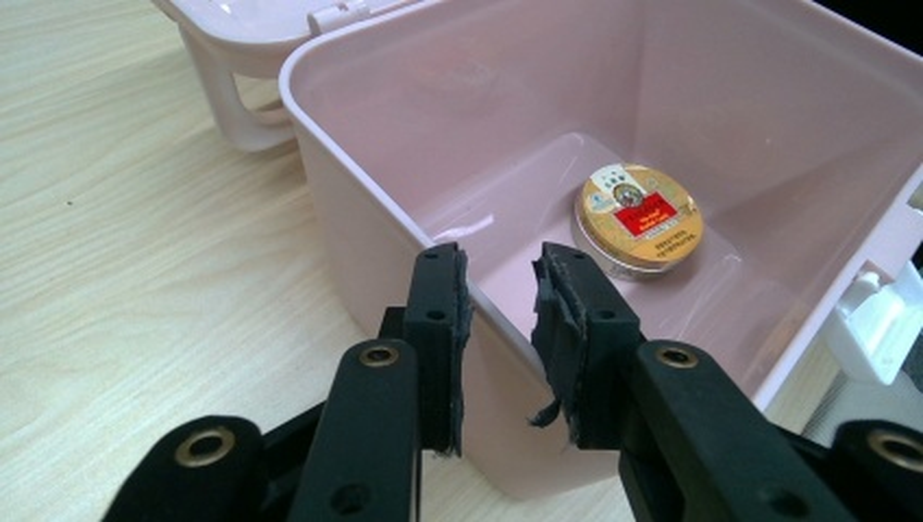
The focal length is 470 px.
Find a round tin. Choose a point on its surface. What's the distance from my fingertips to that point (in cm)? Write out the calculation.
Where the fingertips would meet: at (501, 292), depth ≈ 11.4 cm
Round tin: at (638, 227), depth ≈ 25.4 cm
Forward = object depth - fingertip depth = 25.4 - 11.4 = 14.0 cm
Right of the fingertips ≈ 8.6 cm
Down from the fingertips ≈ -2.6 cm
Straight-line distance = √(forward² + right² + down²) = √(14.0² + 8.6² + (-2.6)²) = 16.6 cm
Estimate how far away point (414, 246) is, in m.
0.114
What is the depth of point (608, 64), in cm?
27.5
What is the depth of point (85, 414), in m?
0.199
